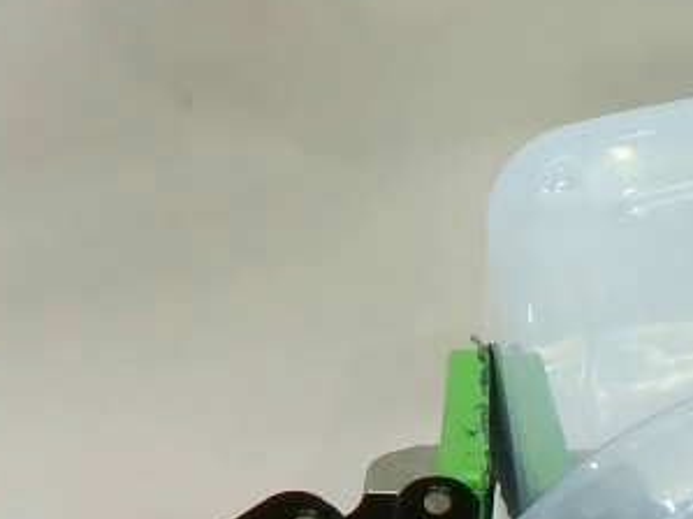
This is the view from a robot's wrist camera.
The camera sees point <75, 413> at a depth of 380 millimetres.
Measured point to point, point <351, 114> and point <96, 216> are 109 millimetres apart.
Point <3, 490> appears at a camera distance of 405 millimetres.
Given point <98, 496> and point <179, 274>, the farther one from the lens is point <98, 496>.
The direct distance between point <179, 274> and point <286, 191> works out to 58 millimetres.
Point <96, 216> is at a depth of 325 millimetres.
